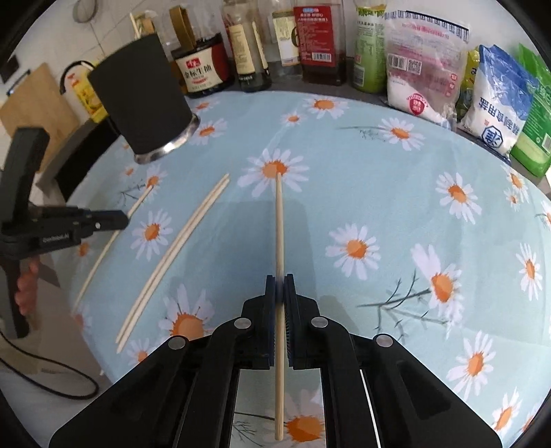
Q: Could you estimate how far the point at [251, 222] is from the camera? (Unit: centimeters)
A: 16.8 centimeters.
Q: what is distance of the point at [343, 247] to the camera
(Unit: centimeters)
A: 14.5 centimeters.
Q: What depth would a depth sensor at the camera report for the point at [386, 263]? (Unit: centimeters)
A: 13.3 centimeters.
